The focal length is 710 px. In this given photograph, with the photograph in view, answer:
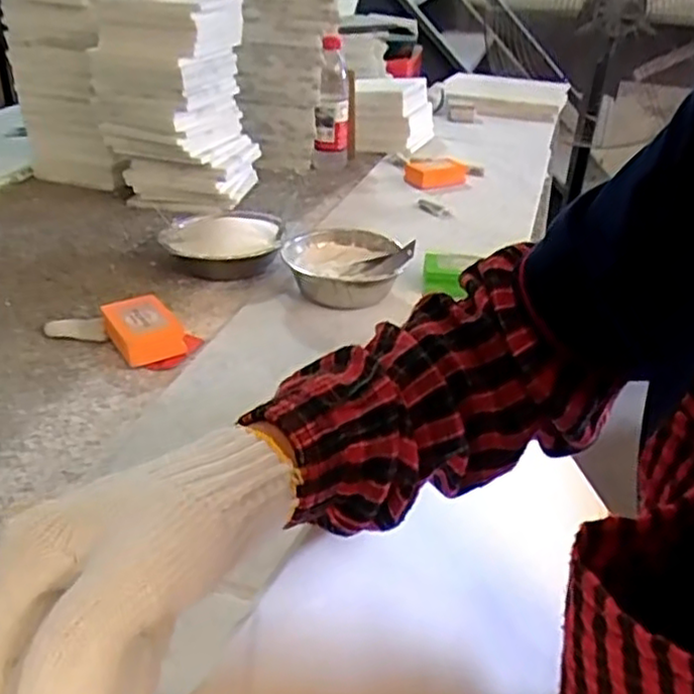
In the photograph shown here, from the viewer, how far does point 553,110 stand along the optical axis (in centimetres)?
163.9

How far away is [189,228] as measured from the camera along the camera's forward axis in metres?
0.879

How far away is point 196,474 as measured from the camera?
25.9 cm

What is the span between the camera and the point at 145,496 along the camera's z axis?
0.804 feet

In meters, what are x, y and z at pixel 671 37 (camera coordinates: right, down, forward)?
(1.135, -1.082, 2.483)

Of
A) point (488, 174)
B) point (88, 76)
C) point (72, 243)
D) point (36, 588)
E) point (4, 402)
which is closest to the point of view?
point (36, 588)

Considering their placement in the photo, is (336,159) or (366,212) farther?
(336,159)

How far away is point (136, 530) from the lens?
233 millimetres

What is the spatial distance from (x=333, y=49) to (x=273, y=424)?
1047 millimetres

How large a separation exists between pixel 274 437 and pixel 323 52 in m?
1.008

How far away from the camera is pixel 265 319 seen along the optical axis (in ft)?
2.564

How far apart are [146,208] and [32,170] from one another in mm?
281

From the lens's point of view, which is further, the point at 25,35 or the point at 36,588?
the point at 25,35

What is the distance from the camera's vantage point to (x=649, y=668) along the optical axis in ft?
0.672

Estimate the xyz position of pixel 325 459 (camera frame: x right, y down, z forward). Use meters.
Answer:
(-0.009, 0.048, 0.302)

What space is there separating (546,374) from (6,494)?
42.3 centimetres

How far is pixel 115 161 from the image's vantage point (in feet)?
3.677

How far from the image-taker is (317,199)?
44.79 inches

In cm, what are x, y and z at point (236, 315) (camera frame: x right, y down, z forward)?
(-12.2, -3.5, 78.5)

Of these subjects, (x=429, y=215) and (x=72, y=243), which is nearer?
(x=72, y=243)

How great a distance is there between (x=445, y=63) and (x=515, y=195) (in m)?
0.799

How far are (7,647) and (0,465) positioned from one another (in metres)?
0.393

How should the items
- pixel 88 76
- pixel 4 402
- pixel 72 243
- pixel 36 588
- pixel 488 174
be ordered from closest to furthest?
1. pixel 36 588
2. pixel 4 402
3. pixel 72 243
4. pixel 88 76
5. pixel 488 174
